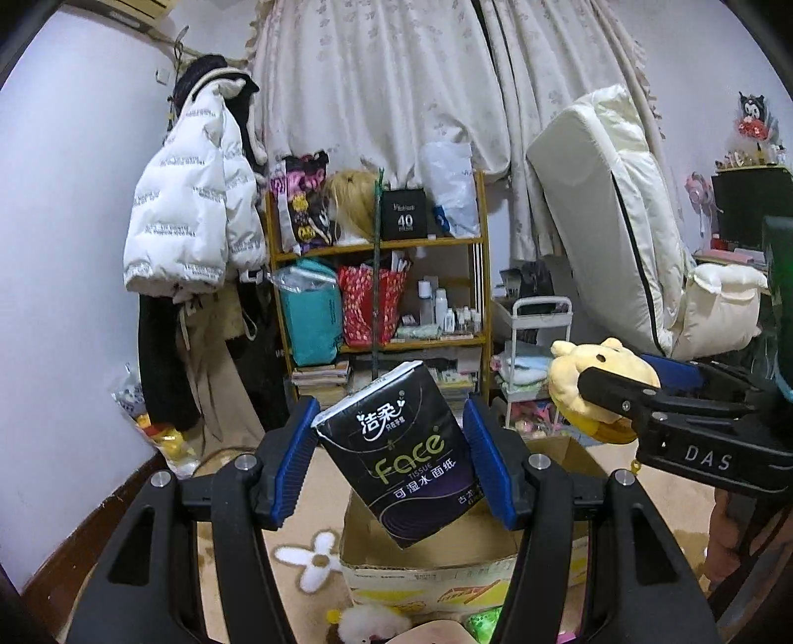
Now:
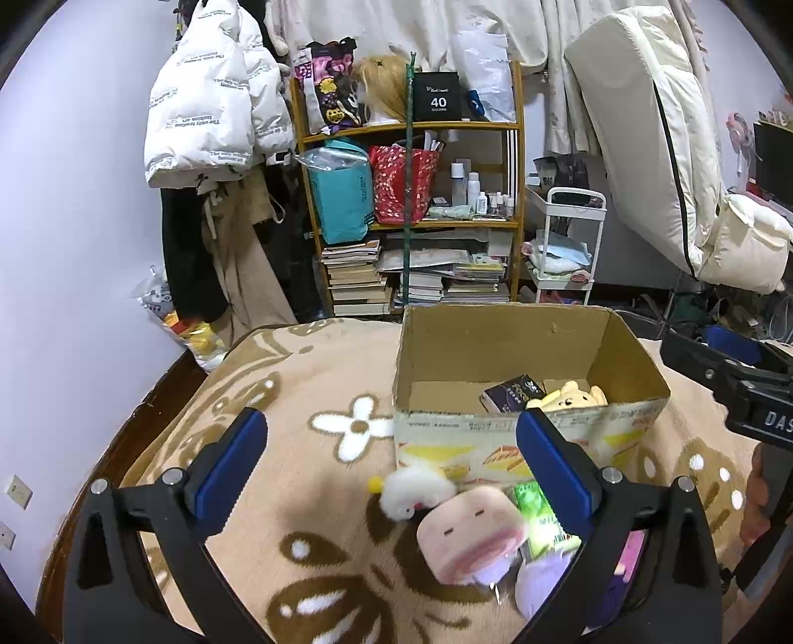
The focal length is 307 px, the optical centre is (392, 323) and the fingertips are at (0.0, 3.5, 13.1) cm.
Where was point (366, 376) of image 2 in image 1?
[328, 512]
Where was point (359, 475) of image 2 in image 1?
[319, 606]
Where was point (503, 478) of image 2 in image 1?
[461, 609]
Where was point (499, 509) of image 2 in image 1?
[453, 640]
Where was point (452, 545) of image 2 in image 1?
out of view
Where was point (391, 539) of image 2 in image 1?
out of view
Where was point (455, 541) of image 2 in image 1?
out of view
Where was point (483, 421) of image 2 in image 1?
[428, 573]
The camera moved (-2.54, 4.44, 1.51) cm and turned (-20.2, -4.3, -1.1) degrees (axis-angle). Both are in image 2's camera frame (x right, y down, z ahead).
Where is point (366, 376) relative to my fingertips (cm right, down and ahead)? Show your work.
Match in image 1: (328, 512)
Lens distortion: too large to triangulate
Depth ~ 39.6 cm
Right of the camera = (x - centre x) * depth / focal length = (366 - 392) * 39.6 / 307 = -3.4 cm
Down from the camera = (y - centre y) * depth / focal length = (376 - 323) * 39.6 / 307 = 6.8 cm
Offset = (right, down, depth) - fingertips = (-3.4, 6.8, 39.6) - (0.0, 3.5, 13.1) = (-3.4, 3.3, 26.5) cm
Between the fingers? no
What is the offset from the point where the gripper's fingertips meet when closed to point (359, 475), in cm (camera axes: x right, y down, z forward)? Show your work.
Match in image 1: (319, 606)
Lens distortion: too large to triangulate
Depth ~ 27.3 cm
Right of the camera ~ -3.3 cm
Down from the camera ~ 14.9 cm
Offset = (right, down, depth) - fingertips = (-3.3, 14.9, 27.3) - (0.0, 3.5, 13.1) = (-3.3, 11.4, 14.2) cm
Between the fingers? no
